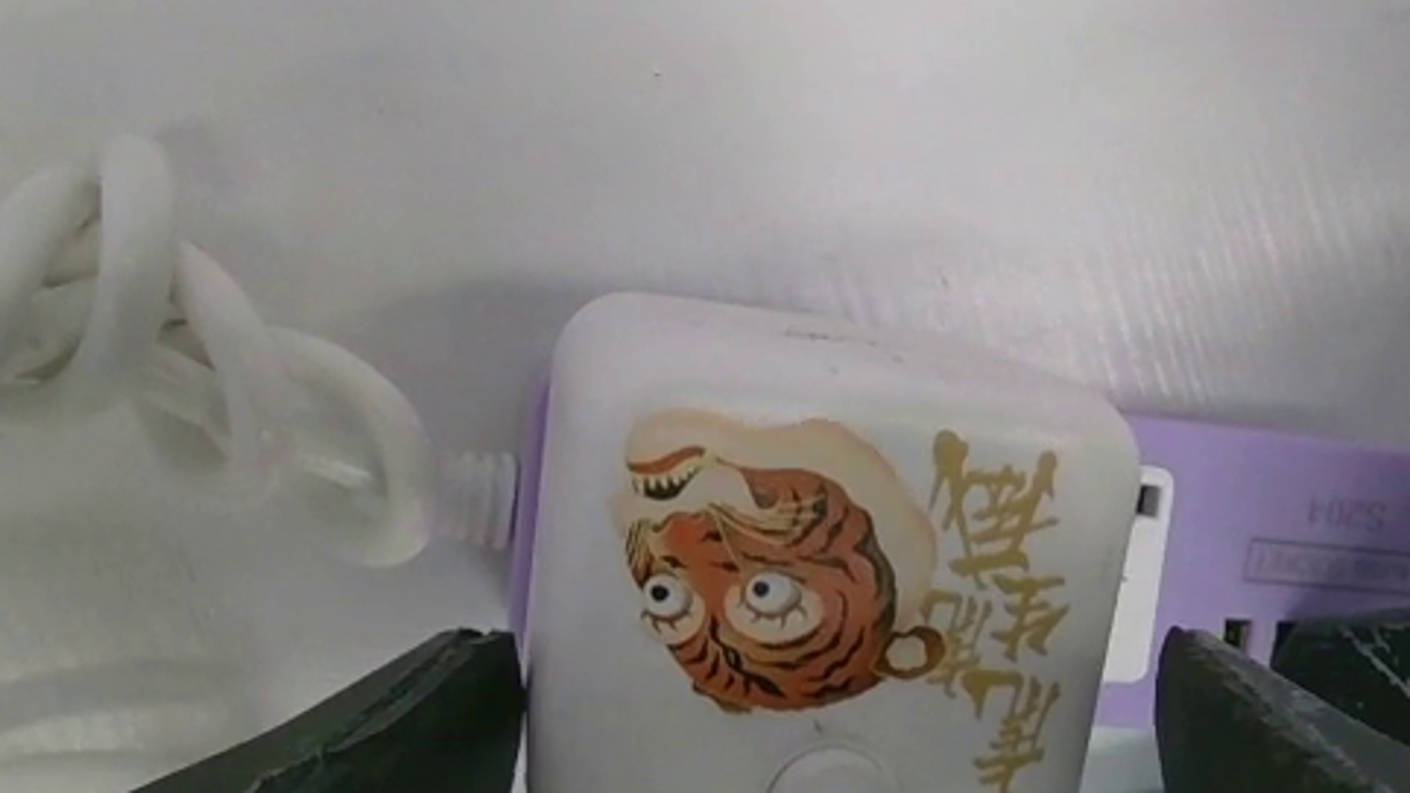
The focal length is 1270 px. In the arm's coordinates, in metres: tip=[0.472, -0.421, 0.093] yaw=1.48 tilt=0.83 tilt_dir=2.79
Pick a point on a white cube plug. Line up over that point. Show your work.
White cube plug: at (832, 595)
Going straight down, the gripper lands at: (812, 659)
Offset right in the picture: about -0.004 m
Offset up in the picture: about 0.012 m
Picture right, in the arm's axes = (cos(yaw), sin(yaw)) = (cos(1.48), sin(1.48)) = (0.091, 0.996)
Picture up, in the arm's axes = (-sin(yaw), cos(yaw)) = (-0.996, 0.091)
Move = offset right * picture right + offset up * picture up = -0.004 * (0.091, 0.996) + 0.012 * (-0.996, 0.091) = (-0.012, -0.003) m
Target = tip + move = (0.472, -0.421) + (-0.012, -0.003) = (0.460, -0.424) m
Distance to move = sqrt((-0.012)^2 + (-0.003)^2) = 0.012 m
Already lined up (within 0.02 m)? 0.012 < 0.02, so yes
